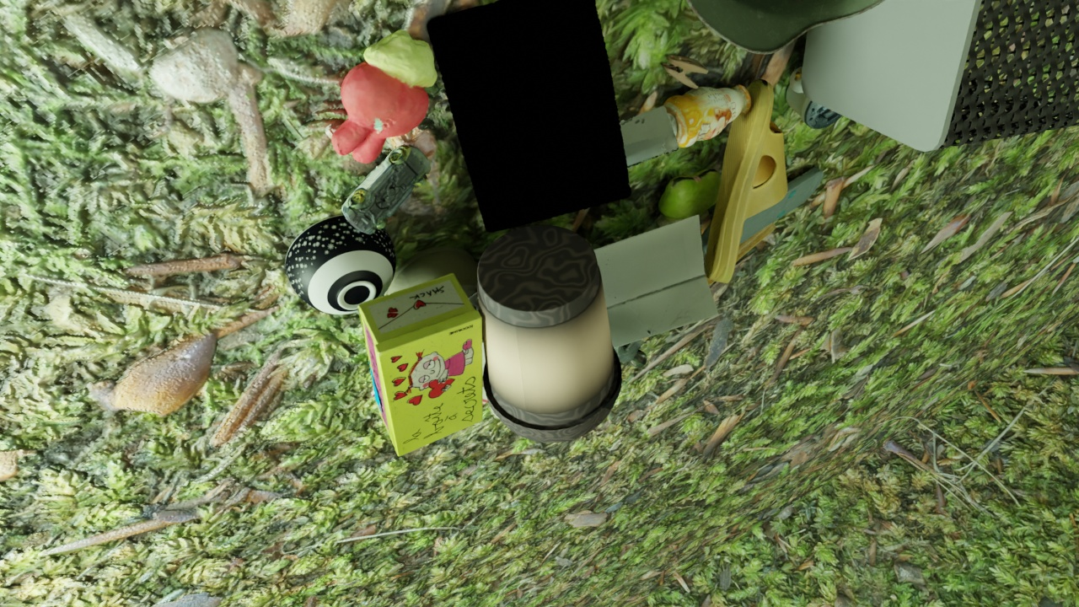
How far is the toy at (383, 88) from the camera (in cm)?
72.6
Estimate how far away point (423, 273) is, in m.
0.916
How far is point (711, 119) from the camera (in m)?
0.903
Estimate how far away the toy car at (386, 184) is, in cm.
81.0
